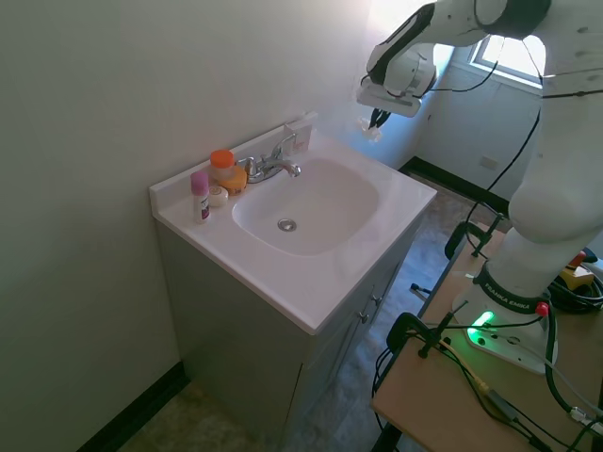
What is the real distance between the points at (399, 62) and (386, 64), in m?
0.043
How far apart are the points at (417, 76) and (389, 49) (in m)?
0.110
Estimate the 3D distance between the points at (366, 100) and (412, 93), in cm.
17.7
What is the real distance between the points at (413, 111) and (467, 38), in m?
0.400
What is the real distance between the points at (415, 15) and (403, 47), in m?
0.065
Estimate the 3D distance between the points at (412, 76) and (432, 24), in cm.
17.5
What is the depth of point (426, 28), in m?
0.768
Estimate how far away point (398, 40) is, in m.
0.840
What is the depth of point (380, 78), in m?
0.930
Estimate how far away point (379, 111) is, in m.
1.159
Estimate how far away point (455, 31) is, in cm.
73.9
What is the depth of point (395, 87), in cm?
95.3
